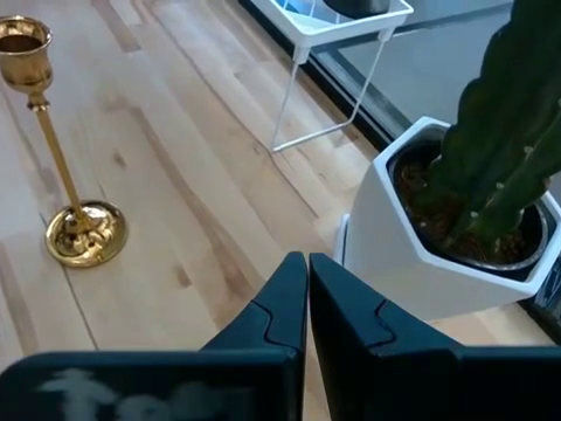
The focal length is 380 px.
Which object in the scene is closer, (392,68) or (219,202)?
(219,202)

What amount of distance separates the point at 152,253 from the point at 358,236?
18.1cm

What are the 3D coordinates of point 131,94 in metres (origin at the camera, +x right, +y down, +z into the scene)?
(-0.174, -0.136, 0.440)

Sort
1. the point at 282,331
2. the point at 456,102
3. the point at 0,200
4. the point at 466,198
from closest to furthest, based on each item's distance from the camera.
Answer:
1. the point at 282,331
2. the point at 466,198
3. the point at 0,200
4. the point at 456,102

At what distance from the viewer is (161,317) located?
12.21 inches

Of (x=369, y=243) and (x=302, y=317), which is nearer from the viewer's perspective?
(x=302, y=317)

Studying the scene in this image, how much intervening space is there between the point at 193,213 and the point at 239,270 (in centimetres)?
7.4

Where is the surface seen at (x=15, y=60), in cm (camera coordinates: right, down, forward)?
(-12.6, -7.1, 17.7)

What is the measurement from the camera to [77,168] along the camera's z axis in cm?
37.1

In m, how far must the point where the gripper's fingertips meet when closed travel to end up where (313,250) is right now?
0.265

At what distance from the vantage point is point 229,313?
1.059 feet

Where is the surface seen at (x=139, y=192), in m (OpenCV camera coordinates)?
(-0.138, -0.018, 0.371)

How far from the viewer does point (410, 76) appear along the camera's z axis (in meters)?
2.086

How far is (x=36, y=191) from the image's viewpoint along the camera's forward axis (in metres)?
0.350

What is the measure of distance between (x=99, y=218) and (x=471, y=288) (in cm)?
29.9

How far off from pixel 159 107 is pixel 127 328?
254mm

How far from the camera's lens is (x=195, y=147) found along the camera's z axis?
415 millimetres

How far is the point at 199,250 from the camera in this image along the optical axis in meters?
0.349

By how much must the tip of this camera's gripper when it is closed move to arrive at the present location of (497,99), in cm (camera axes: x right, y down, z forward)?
(10.3, -7.5, 8.7)

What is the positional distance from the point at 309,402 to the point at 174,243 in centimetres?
17.7

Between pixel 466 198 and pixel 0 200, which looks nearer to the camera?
pixel 466 198

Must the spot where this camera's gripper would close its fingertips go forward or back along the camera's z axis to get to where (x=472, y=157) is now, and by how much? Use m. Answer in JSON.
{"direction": "forward", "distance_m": 0.113}

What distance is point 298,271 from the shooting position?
0.297ft

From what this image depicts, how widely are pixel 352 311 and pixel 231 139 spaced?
14.96 inches

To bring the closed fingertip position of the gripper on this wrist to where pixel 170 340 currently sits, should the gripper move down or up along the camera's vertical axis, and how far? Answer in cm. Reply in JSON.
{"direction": "down", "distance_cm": 8.6}

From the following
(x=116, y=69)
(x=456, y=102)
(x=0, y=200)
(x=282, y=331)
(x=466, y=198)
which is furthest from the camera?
(x=456, y=102)

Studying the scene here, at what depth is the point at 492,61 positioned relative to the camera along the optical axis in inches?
7.59
